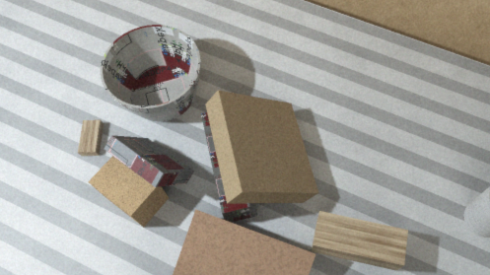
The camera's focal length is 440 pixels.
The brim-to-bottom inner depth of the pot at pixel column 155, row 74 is 6.6 centimetres.
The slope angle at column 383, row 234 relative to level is 0°.
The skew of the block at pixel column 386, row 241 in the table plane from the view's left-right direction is 14°.
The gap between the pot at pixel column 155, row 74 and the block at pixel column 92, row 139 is 4.1 centimetres.
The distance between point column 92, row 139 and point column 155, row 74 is 13.3 centimetres.
